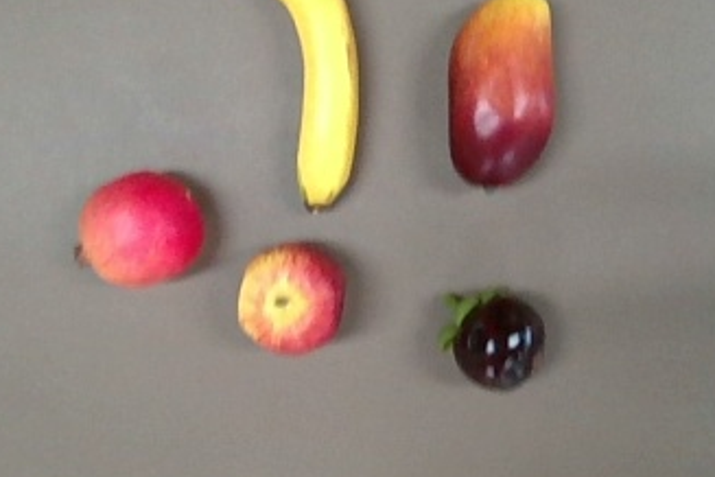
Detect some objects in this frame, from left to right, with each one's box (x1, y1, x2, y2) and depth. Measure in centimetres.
1. red apple: [77, 171, 206, 287], 52.6 cm
2. red apple: [238, 243, 345, 354], 52.4 cm

